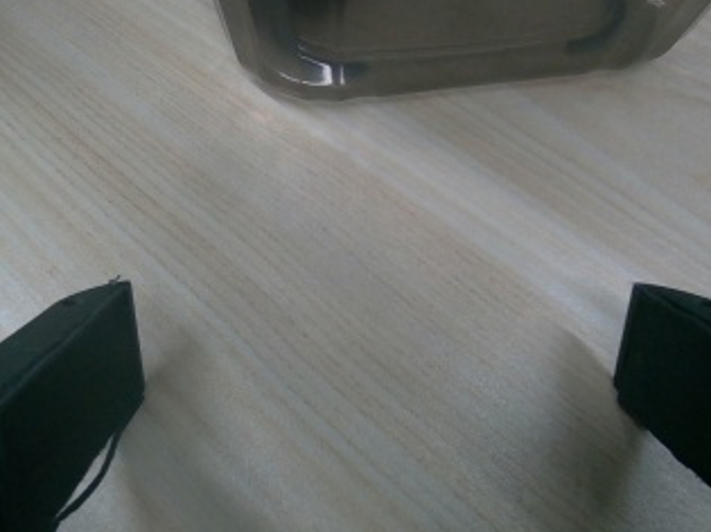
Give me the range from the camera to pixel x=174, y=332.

approximately 10 cm

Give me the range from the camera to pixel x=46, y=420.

approximately 6 cm

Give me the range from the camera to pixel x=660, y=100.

approximately 14 cm

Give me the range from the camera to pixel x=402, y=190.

approximately 12 cm

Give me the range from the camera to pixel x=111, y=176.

approximately 12 cm

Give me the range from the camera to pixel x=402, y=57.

approximately 14 cm

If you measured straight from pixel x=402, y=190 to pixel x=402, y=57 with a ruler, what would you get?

approximately 4 cm

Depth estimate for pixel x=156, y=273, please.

approximately 11 cm

